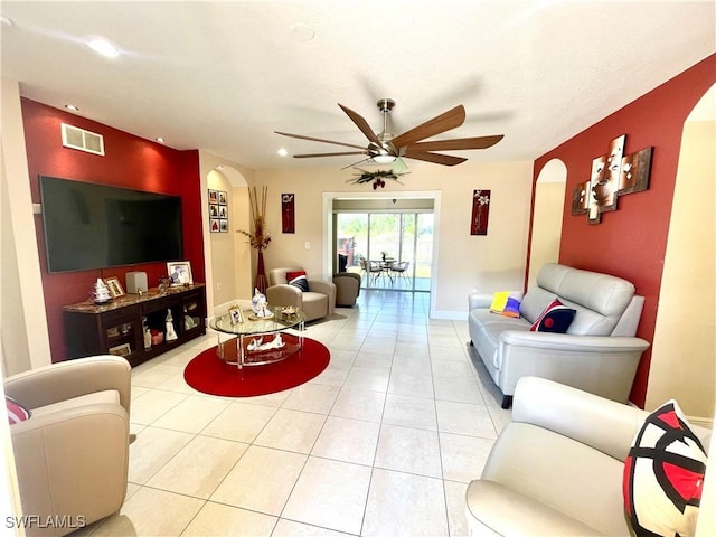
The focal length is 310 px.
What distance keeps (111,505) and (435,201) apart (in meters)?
4.68

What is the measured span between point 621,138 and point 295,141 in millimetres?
3249

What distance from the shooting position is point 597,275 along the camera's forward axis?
259 cm

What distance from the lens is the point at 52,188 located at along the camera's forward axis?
8.75ft

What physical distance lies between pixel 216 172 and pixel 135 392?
3.76 meters

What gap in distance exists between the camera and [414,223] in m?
6.98

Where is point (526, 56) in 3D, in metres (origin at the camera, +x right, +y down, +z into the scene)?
(1.08, -1.35, 1.96)

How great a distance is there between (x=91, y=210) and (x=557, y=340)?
168 inches

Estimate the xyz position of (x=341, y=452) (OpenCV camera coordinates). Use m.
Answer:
(-0.10, 1.17, 1.96)

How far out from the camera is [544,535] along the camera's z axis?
0.87 meters

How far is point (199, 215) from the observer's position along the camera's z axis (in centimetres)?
427

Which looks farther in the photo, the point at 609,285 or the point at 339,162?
the point at 339,162

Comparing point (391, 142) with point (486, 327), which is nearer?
point (391, 142)

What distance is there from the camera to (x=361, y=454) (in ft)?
6.36

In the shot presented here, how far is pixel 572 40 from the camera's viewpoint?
5.90ft

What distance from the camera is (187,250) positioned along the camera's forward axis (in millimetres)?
4363

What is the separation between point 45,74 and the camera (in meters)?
2.21

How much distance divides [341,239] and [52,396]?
5.94m

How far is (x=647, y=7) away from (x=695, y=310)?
75.5 inches

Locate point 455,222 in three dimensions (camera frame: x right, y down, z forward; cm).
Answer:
(154, -73, 482)

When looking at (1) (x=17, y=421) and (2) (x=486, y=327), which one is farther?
(2) (x=486, y=327)

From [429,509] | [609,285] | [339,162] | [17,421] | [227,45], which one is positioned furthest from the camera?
[339,162]

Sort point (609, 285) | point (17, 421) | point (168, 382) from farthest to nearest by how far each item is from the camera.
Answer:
point (168, 382) > point (609, 285) > point (17, 421)
